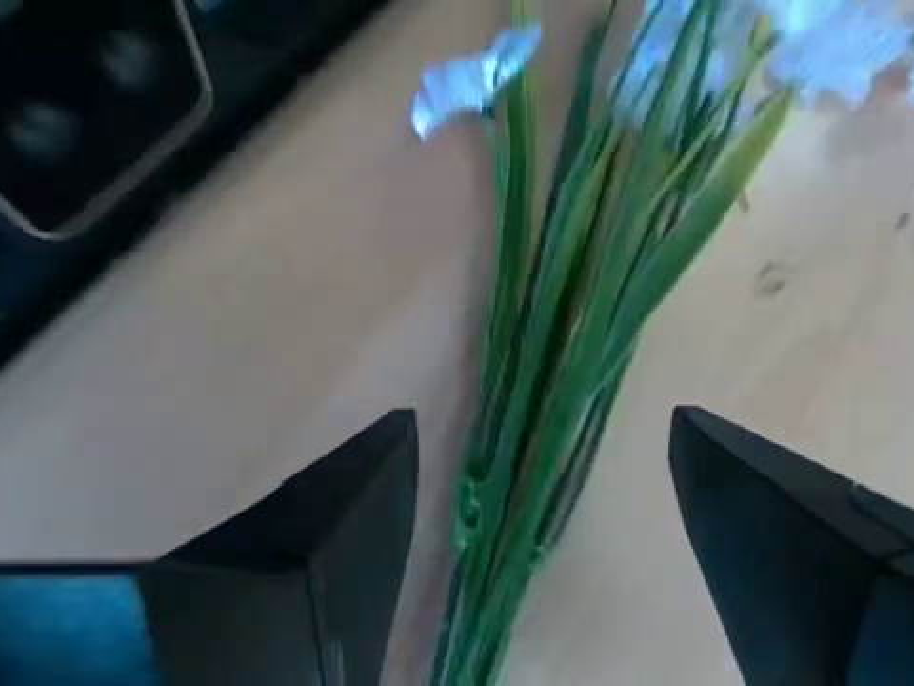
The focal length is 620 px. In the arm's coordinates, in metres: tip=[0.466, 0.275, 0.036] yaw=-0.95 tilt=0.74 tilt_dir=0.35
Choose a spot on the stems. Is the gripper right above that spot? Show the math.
Stems: at (537, 412)
Where the gripper would land: (502, 461)
Gap right in the image ≈ 0.008 m
Gap up in the image ≈ 0.011 m
Image right, in the arm's axes = (cos(yaw), sin(yaw)) = (cos(-0.95), sin(-0.95)) = (0.582, -0.813)
Image up, in the arm's axes = (-sin(yaw), cos(yaw)) = (0.813, 0.582)
Move = gap right * image right + gap up * image up = 0.008 * (0.582, -0.813) + 0.011 * (0.813, 0.582) = (0.014, 0.000) m
Goal = tip + move = (0.466, 0.275) + (0.014, 0.000) = (0.480, 0.275) m
Length of the move = sqrt(0.014^2 + 0.000^2) = 0.014 m
Lined up (within 0.02 m)? 0.014 < 0.02, so yes
